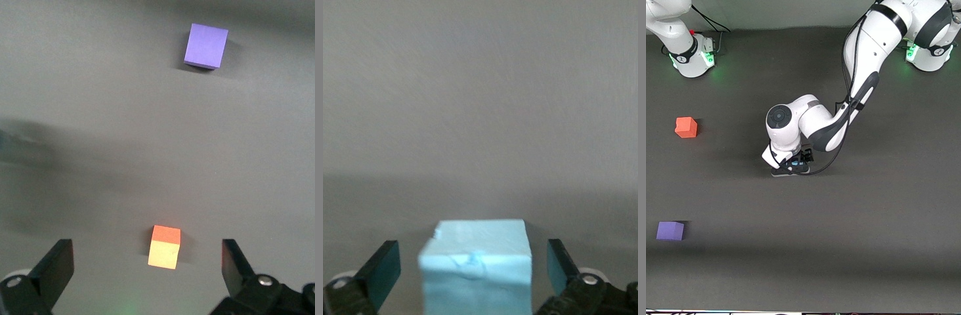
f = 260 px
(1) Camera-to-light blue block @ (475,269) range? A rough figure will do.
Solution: 6 inches
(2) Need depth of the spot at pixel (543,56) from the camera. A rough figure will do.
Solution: 7 inches
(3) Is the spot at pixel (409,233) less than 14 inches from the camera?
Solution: yes
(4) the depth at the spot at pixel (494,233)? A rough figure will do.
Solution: 7 inches
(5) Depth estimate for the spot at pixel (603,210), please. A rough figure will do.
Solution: 7 inches
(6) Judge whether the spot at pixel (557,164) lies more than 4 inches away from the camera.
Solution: yes
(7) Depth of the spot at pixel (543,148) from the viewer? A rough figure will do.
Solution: 7 inches
